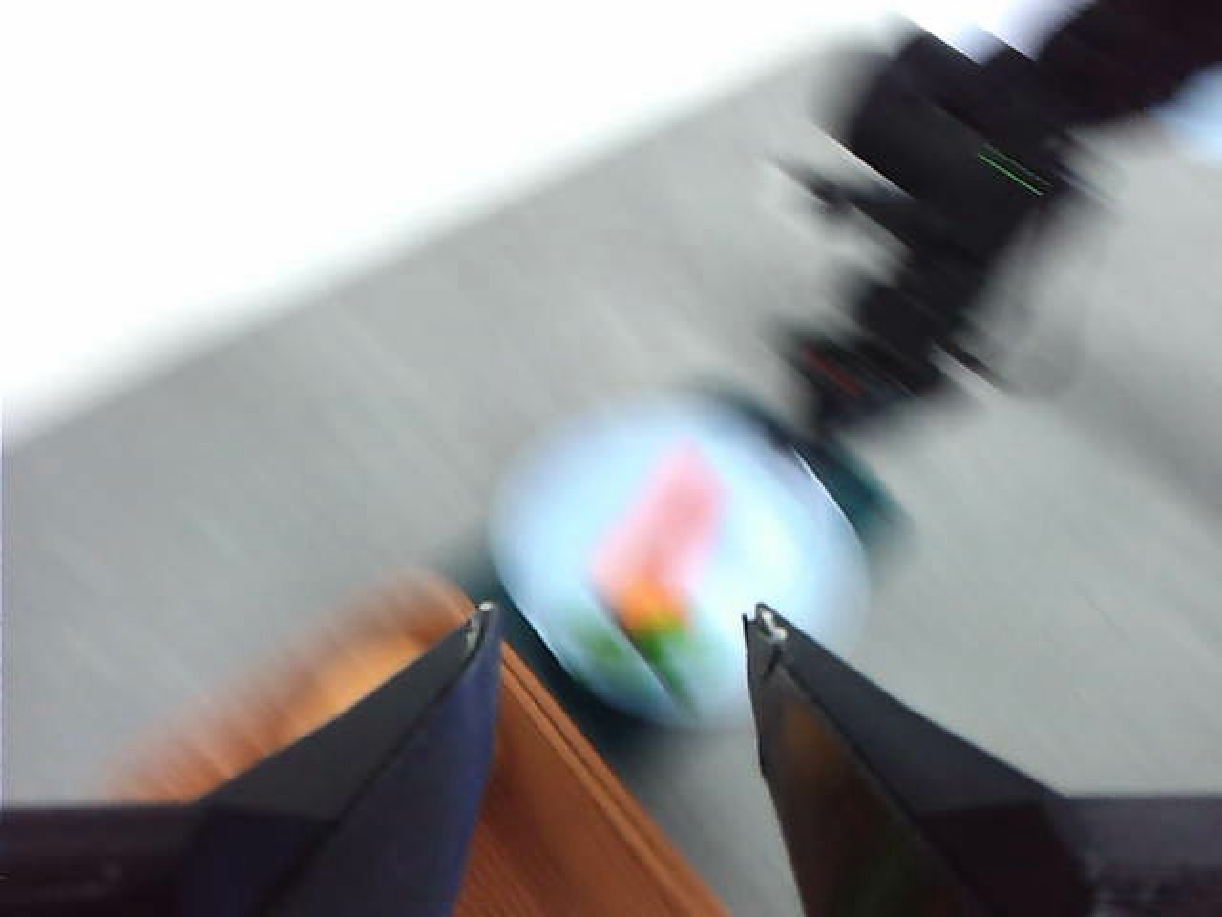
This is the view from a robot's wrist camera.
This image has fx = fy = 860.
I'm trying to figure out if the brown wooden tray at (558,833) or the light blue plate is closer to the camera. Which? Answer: The brown wooden tray.
